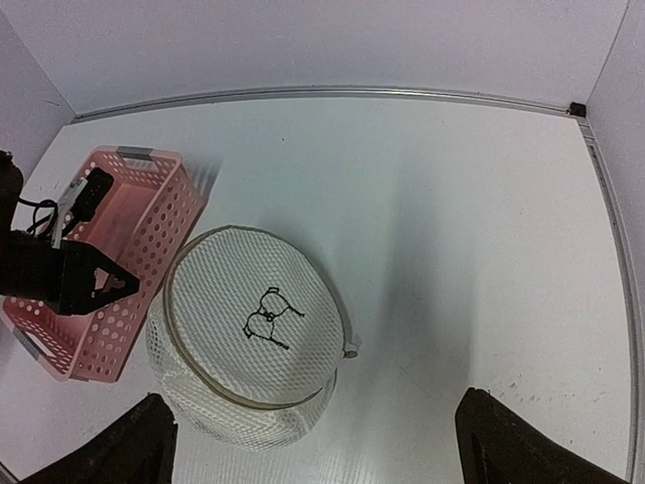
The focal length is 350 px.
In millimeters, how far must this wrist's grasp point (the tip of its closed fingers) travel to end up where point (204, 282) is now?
181

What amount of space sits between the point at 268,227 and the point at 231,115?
0.242 metres

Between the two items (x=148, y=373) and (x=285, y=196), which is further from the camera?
(x=285, y=196)

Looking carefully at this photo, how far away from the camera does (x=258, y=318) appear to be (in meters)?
0.263

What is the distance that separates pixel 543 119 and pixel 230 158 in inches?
19.04

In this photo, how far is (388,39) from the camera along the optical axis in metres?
0.458

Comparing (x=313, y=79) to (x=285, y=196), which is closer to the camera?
(x=285, y=196)

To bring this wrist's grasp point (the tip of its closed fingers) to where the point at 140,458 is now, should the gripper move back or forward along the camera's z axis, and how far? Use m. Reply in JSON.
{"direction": "back", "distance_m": 0.018}

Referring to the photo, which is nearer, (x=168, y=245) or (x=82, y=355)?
(x=82, y=355)

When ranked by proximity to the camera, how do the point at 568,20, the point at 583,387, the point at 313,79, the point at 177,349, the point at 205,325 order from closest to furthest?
1. the point at 177,349
2. the point at 205,325
3. the point at 583,387
4. the point at 568,20
5. the point at 313,79

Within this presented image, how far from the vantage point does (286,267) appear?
1.002ft

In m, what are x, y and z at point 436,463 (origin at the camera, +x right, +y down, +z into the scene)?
(0.112, 0.202, 0.261)

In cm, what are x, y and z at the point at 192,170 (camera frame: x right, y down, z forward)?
(-18.3, -10.8, 48.7)

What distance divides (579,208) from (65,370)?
63.9 centimetres

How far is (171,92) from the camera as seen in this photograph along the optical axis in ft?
2.065

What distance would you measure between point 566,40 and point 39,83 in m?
1.083

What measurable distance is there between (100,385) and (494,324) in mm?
460

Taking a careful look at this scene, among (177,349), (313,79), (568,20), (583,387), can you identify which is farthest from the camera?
(313,79)

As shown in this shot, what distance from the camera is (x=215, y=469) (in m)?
0.288

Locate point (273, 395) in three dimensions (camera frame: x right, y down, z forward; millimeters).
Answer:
(-29, 106, 224)

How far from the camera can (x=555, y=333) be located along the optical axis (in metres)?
0.293

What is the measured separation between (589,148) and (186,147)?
644 millimetres

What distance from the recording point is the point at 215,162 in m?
0.487

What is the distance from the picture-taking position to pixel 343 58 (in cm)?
50.6

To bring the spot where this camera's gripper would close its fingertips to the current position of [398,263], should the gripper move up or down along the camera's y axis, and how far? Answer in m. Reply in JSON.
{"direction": "up", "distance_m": 0.029}

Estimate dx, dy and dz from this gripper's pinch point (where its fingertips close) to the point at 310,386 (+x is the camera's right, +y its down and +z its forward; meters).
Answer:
(-0.004, 0.056, 0.150)

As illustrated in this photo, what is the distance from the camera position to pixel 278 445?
0.848 feet
